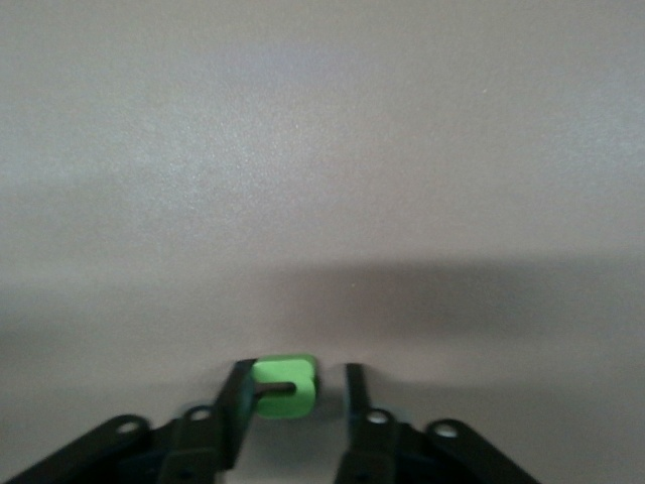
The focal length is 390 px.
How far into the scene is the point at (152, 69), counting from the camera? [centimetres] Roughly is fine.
16 cm
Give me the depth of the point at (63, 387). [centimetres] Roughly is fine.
16 cm
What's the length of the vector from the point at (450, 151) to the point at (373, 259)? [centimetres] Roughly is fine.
5 cm
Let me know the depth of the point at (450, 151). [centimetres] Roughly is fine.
15 cm
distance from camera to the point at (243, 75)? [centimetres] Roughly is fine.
15 cm
